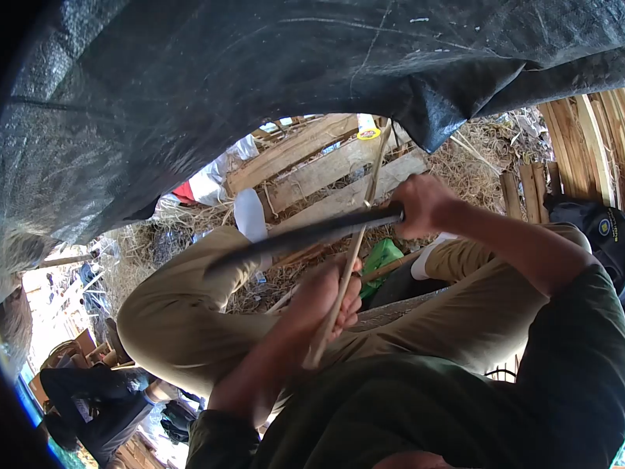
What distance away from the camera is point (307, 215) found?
0.77 metres

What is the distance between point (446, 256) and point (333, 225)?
1.278 ft

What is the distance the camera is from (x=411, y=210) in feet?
1.07

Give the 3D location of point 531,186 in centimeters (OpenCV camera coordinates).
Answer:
(62.3, -14.1, 46.7)

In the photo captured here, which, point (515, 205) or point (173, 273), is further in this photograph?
point (515, 205)

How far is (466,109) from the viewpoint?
0.36 meters

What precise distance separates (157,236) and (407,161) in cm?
150.7

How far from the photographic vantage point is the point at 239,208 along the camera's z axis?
749mm

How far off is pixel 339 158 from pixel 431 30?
582 mm

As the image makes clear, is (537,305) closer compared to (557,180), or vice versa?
(537,305)

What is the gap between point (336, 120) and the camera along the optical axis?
73.1 centimetres

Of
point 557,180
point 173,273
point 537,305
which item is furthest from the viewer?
point 557,180

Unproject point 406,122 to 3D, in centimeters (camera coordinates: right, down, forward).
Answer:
(20.0, -24.7, 45.7)

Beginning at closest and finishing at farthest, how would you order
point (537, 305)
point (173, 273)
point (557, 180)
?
1. point (537, 305)
2. point (173, 273)
3. point (557, 180)

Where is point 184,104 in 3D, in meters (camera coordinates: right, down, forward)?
(-0.135, -0.128, 0.191)

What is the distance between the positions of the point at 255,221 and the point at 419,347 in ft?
1.84

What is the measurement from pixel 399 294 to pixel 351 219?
492 mm

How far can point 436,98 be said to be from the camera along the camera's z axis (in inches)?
15.13

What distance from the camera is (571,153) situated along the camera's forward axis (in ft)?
1.12

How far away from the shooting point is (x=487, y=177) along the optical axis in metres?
0.91

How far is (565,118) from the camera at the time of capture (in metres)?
0.31

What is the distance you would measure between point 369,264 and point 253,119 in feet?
2.36

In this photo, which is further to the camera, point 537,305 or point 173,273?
point 173,273
